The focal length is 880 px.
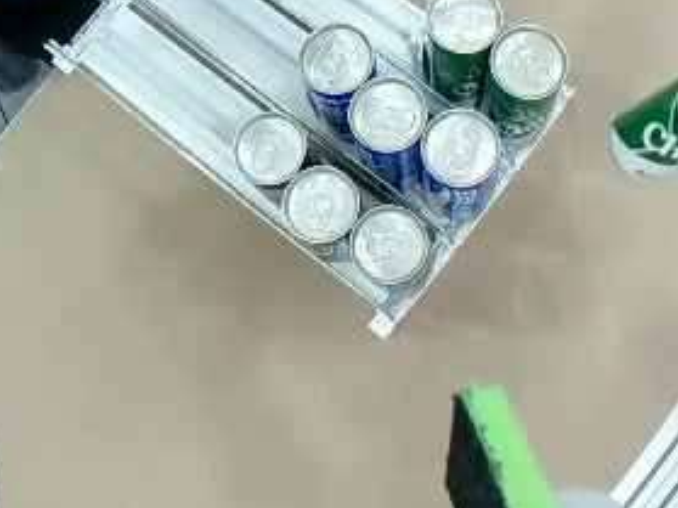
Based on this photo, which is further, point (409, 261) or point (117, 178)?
point (117, 178)

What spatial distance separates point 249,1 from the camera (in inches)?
28.67

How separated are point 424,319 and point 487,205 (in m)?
0.101

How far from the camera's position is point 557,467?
2.179 ft

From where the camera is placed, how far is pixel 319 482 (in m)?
0.679

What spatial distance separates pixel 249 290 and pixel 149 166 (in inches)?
5.38

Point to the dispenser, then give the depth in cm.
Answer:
(193, 10), 73.3 cm

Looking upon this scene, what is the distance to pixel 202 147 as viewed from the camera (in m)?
0.717

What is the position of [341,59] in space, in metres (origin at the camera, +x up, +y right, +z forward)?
(0.129, 0.003, 0.573)

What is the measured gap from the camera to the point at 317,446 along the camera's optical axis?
684 mm

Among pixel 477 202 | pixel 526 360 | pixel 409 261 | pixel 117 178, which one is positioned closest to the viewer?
pixel 409 261

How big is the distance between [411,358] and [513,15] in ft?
0.967

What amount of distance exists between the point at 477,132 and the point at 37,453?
0.446 m

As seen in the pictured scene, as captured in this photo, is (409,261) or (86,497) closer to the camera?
(409,261)

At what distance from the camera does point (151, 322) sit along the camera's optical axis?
0.707 m

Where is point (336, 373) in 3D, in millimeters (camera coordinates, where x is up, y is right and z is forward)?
(-94, -1, 689)

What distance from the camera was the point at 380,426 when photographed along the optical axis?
681 millimetres

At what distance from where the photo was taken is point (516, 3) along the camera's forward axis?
27.99 inches
